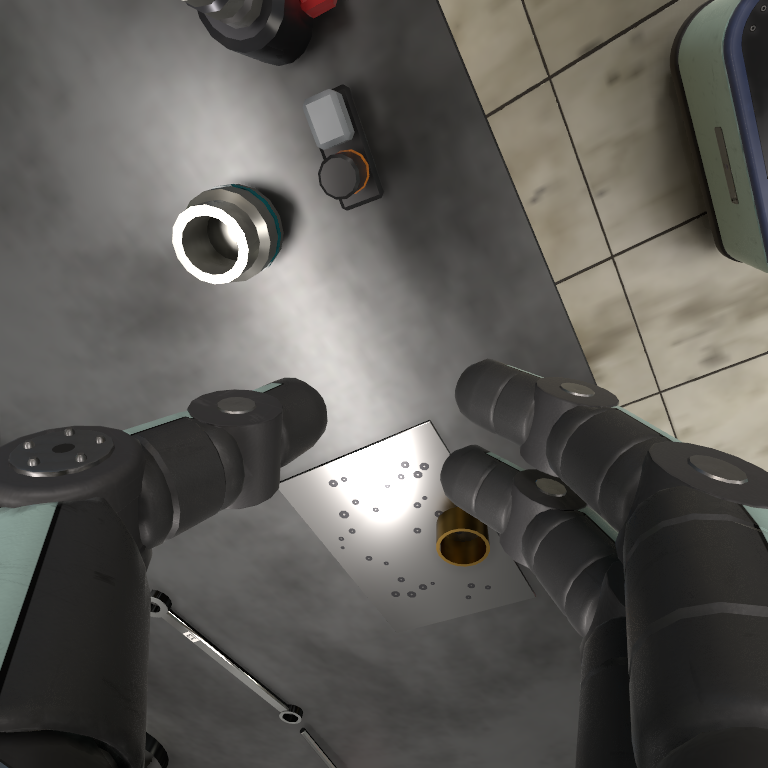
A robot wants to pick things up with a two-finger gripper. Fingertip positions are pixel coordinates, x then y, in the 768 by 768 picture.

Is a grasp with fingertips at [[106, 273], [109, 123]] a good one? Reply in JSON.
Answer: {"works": false, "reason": "misses"}

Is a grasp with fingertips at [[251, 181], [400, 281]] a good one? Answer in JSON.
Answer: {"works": false, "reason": "finger_hits_object"}

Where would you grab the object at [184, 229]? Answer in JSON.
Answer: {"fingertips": [[200, 163], [274, 291]]}

